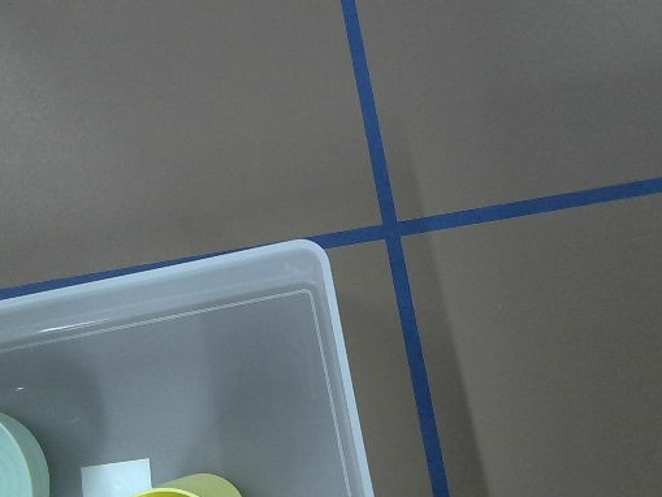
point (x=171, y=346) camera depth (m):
0.396
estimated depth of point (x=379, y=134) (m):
0.414
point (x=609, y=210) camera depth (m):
0.401
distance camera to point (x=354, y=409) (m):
0.315
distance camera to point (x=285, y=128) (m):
0.416
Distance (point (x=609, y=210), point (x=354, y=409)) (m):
0.219
